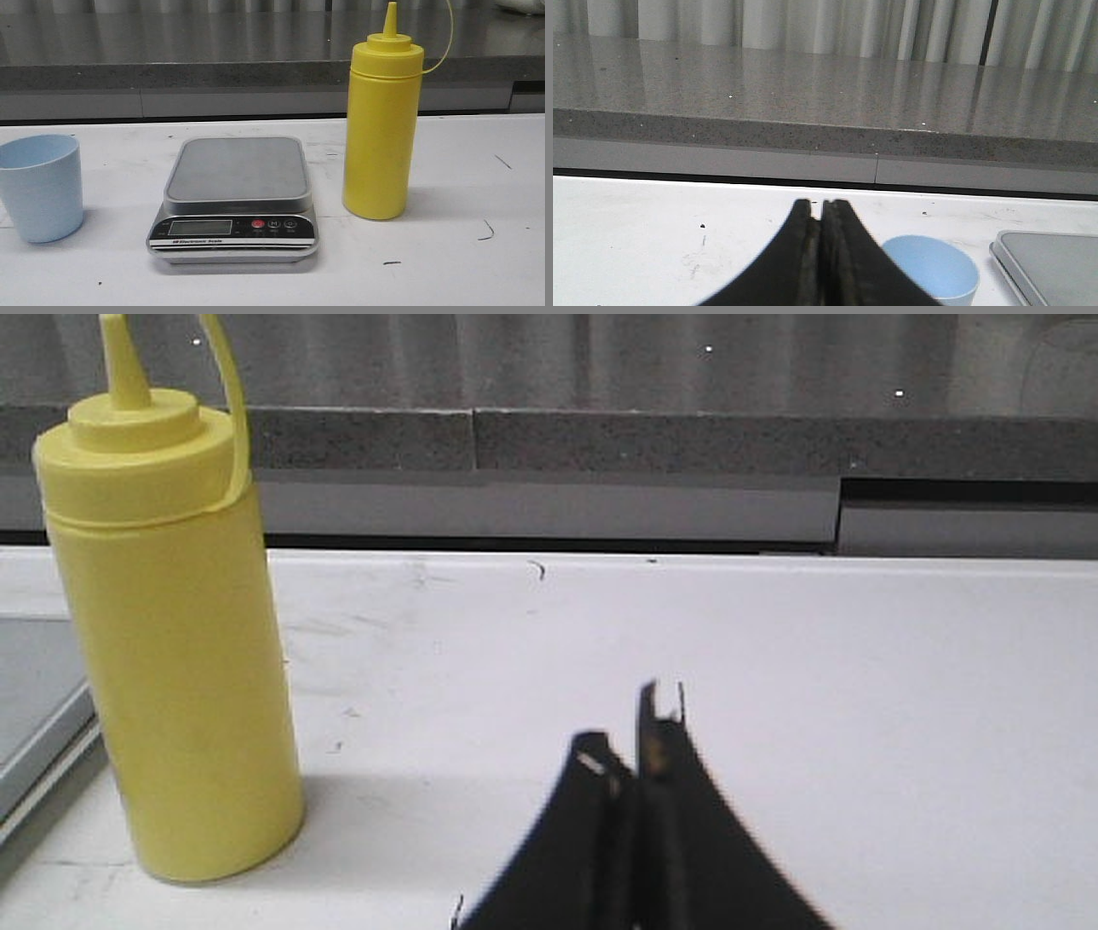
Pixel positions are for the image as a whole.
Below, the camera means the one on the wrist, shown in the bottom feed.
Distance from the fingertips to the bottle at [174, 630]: 9.4 inches.
